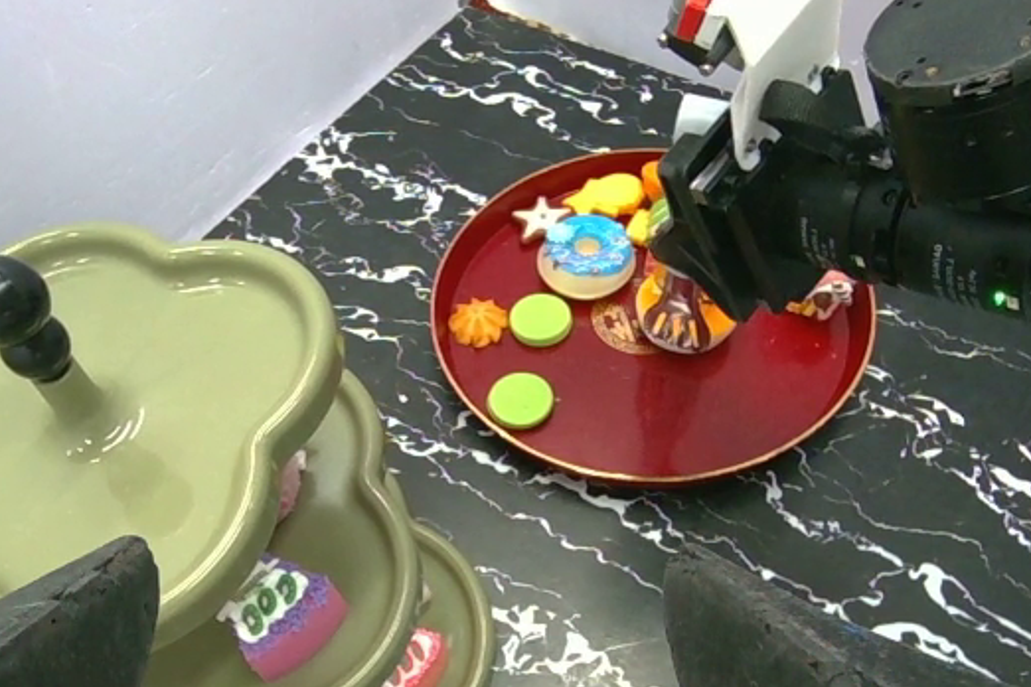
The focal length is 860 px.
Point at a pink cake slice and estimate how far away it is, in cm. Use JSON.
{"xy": [287, 609], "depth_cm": 36.1}
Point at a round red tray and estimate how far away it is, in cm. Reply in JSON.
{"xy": [666, 417], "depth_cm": 56.8}
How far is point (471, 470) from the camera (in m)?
0.57
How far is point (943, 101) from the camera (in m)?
0.24
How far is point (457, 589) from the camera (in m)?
0.53
